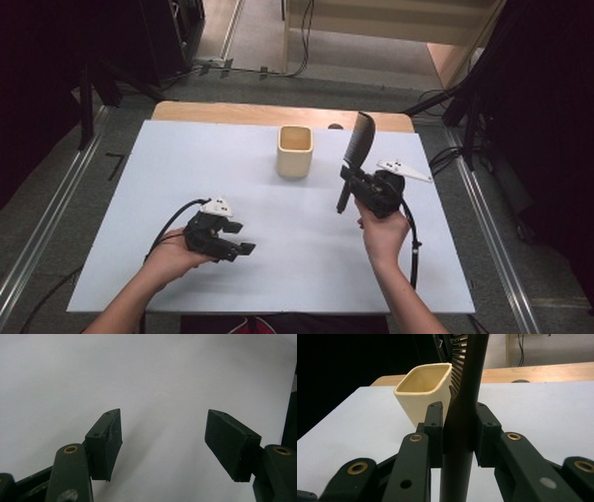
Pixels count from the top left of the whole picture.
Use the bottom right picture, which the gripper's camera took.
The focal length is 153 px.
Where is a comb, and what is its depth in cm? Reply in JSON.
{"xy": [465, 397], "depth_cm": 8.2}
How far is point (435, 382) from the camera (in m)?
0.28
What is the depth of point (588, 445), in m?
0.20
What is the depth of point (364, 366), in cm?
124.7
